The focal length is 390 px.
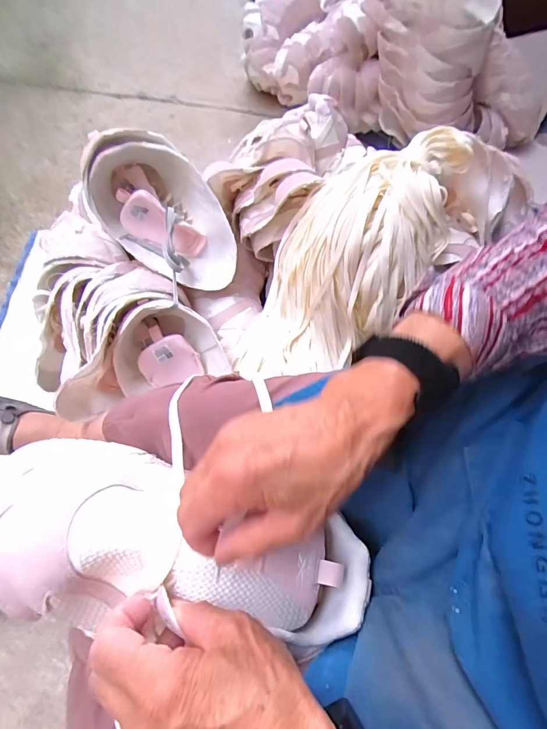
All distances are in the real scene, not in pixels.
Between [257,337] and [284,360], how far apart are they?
2.82 inches

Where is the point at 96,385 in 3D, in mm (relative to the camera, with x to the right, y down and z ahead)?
(-253, 30, 555)

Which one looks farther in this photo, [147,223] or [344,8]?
[344,8]

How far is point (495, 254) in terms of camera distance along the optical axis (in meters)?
0.24

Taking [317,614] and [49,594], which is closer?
[49,594]

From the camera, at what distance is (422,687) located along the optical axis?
250 mm

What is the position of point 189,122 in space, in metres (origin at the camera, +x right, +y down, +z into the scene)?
(-0.250, -0.720, 1.152)

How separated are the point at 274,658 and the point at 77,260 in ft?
2.17

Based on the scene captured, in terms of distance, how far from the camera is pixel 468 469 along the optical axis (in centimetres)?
29.3

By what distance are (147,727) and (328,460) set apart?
0.14 meters

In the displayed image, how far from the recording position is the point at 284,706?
0.18 m

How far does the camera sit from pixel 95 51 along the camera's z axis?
1303 mm

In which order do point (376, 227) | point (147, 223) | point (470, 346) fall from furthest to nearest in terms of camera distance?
point (147, 223), point (376, 227), point (470, 346)

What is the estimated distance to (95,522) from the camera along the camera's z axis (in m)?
0.24

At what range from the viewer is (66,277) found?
63.8cm

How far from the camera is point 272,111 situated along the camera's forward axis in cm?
112.3

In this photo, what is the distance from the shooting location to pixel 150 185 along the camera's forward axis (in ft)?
2.08

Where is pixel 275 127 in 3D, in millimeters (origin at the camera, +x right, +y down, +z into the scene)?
(4, -446, 727)

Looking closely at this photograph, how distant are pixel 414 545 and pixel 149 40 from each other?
1.62m

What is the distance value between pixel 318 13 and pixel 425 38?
0.54m

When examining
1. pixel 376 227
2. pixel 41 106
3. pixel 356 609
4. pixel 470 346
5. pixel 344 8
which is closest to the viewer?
pixel 470 346

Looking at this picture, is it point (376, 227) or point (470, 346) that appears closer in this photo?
point (470, 346)

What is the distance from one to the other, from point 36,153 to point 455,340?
1196 mm
